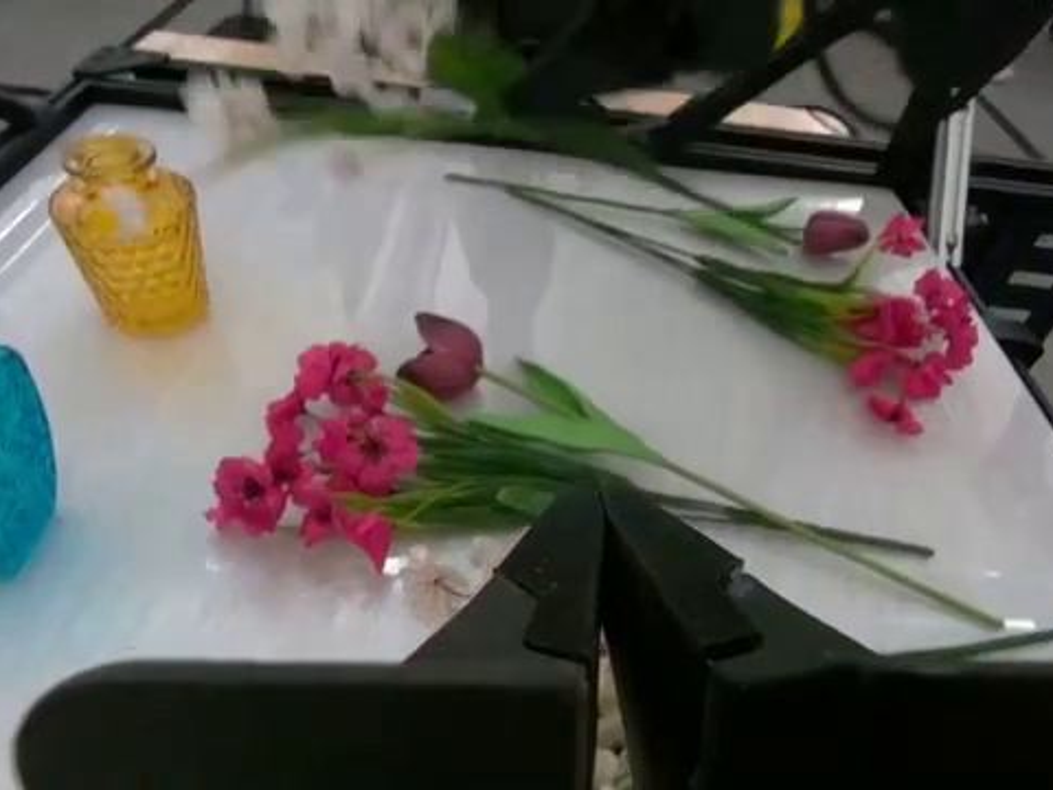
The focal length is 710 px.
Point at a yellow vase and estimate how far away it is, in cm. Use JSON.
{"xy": [123, 200], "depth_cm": 38.6}
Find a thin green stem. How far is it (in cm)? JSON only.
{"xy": [977, 615], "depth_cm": 34.6}
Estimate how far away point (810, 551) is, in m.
0.367
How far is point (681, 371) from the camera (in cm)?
45.8
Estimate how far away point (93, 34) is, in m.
2.730
